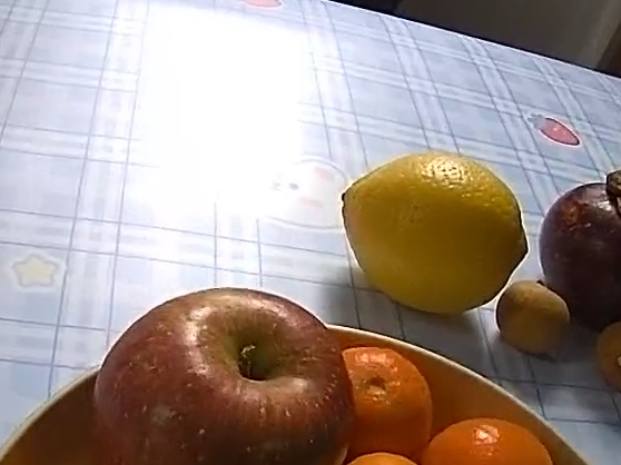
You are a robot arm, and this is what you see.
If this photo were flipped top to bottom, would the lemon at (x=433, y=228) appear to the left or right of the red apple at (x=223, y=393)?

Right

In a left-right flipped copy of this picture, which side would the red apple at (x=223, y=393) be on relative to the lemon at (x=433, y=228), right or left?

Right

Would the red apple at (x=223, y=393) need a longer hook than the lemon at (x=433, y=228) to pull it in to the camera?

No

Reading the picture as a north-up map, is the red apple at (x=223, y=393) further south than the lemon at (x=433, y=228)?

Yes

